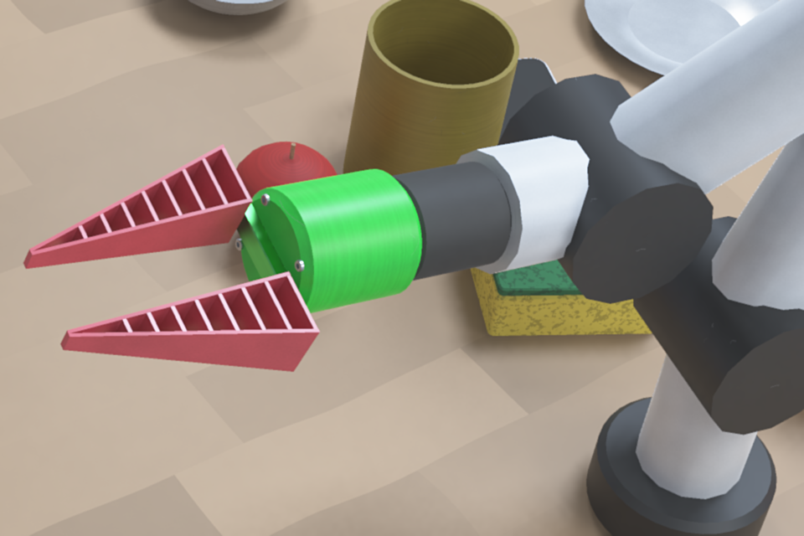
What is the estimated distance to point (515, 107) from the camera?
1405mm

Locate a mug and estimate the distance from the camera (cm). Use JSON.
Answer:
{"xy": [420, 110], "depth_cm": 126.3}

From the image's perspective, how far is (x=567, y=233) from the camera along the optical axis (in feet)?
3.294

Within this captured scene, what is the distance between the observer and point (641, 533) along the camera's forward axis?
1149 millimetres

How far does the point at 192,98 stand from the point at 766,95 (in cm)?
48.3

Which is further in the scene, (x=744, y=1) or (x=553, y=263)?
(x=744, y=1)

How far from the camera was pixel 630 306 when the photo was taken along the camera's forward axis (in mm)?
1264

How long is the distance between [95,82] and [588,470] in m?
0.405

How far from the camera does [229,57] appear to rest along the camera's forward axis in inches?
55.57

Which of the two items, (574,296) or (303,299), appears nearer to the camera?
(303,299)

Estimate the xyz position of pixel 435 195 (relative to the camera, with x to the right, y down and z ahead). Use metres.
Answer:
(0.015, -0.031, 0.968)

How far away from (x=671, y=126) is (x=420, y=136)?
0.958 ft

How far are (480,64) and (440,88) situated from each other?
8.7 cm

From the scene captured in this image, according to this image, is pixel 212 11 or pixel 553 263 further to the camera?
pixel 212 11

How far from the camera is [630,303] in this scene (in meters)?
1.263

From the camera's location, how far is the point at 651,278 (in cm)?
104.2

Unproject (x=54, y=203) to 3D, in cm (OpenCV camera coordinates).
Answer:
(-20.0, -3.7, 129.0)

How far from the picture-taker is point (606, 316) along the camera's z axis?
1.267 m
